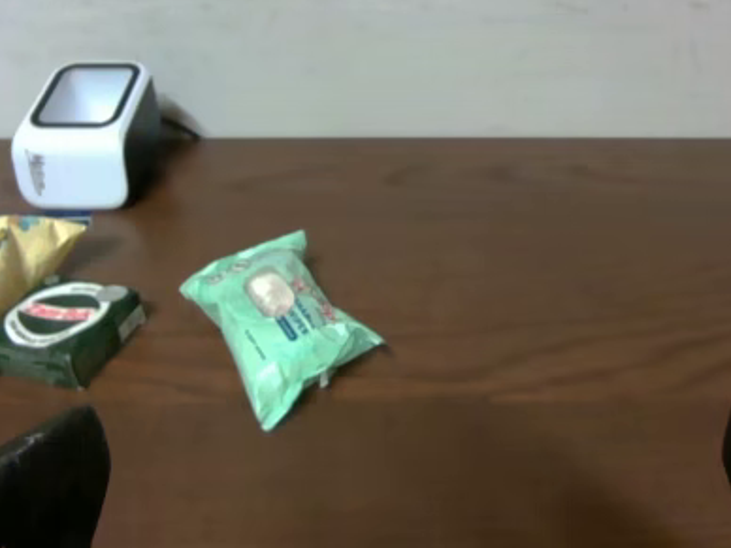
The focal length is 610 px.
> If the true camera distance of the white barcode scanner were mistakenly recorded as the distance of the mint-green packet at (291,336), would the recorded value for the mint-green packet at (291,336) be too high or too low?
too high
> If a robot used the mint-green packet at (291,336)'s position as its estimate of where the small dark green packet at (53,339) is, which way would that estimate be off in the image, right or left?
right
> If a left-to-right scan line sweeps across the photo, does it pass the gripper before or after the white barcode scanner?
after
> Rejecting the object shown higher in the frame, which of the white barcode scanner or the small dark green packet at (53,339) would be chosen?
the small dark green packet
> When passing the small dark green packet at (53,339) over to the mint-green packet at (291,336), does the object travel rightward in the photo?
yes
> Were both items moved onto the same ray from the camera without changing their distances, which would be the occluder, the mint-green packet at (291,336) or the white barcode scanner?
the mint-green packet
